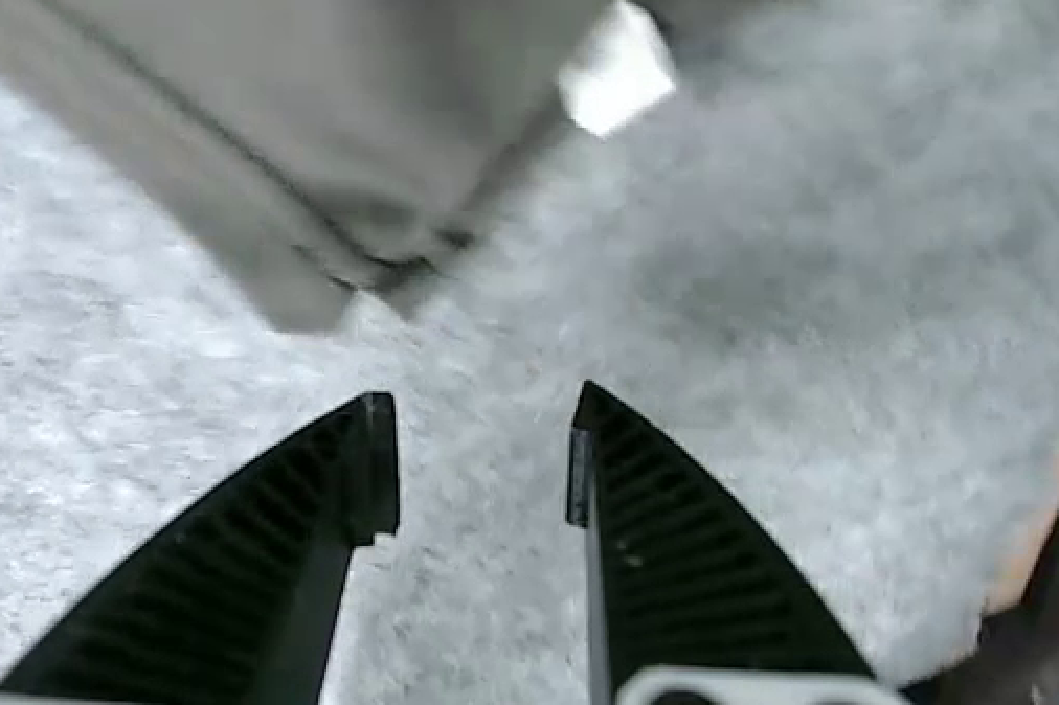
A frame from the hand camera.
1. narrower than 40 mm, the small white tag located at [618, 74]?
Yes.
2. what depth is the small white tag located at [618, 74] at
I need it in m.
0.165
